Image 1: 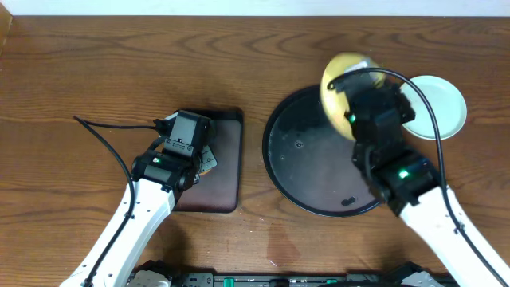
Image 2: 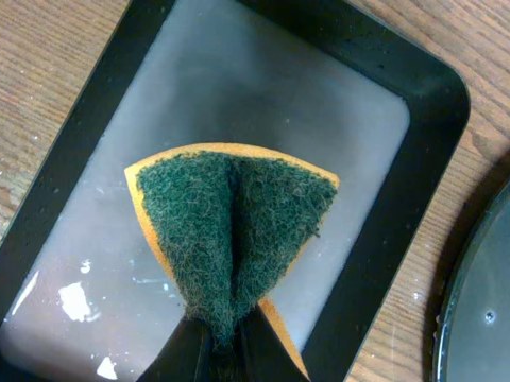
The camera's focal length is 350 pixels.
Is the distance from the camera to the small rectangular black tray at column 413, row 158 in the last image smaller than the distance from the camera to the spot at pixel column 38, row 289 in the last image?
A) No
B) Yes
A)
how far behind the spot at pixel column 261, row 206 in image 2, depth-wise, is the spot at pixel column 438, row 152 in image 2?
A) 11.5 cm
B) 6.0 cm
A)
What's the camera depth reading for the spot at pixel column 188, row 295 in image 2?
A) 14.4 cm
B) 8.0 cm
B)
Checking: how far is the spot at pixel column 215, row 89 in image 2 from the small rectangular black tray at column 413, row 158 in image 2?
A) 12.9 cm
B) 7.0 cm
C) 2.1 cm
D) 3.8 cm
A)
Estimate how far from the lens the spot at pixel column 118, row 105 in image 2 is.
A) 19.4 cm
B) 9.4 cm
A)
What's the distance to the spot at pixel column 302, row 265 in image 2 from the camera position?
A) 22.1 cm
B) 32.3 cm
A)
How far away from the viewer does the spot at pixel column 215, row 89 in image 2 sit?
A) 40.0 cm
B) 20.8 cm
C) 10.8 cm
B)
